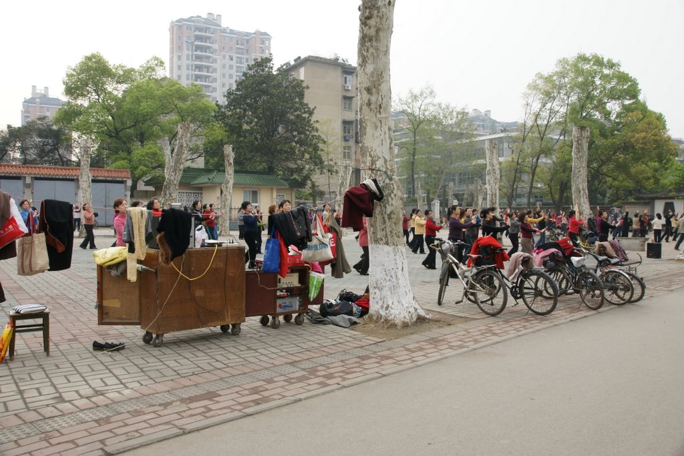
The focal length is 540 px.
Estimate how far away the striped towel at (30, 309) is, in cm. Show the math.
Edge pixels: (12, 309), (47, 307)
Actual size ≈ 38.5 cm
Size in the image = √((47 - 12)² + (309 - 307)²) = 35 px
Depth = focal length × actual size / size in the image = 540 × 38.5 / 35 = 594.0 cm
